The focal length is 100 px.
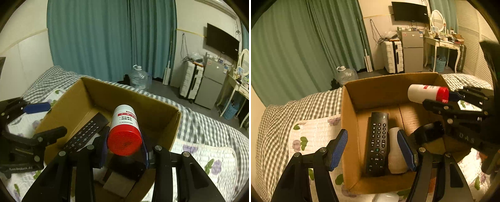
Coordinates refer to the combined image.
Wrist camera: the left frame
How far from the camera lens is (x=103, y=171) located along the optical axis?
16.0 centimetres

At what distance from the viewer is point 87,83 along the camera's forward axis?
0.691ft

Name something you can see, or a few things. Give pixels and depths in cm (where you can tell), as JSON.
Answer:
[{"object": "water jug", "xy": [140, 77]}, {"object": "small fridge", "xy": [213, 84]}, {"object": "suitcase", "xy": [191, 80], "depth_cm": 113.6}, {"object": "box", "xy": [155, 108], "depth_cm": 15.9}, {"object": "red cap", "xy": [125, 127], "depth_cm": 8.9}]

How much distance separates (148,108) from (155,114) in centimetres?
1.8

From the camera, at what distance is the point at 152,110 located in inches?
6.54

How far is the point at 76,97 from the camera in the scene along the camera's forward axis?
0.691 feet

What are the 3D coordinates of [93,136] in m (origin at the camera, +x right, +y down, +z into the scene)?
(-0.073, 0.075, 0.206)

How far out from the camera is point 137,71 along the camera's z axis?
4.443ft

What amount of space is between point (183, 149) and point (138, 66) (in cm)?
133.1

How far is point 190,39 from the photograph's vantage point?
1.055 metres

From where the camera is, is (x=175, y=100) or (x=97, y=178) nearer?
(x=97, y=178)

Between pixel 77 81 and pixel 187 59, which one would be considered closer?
pixel 77 81

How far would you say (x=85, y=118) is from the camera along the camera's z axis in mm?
256

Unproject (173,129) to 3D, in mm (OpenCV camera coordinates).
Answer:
(72, 37, 125)

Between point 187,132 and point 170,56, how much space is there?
5.837 ft

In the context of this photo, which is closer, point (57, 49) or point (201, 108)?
point (57, 49)

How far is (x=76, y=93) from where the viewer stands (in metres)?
0.205

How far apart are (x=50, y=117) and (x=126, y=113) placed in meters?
0.163
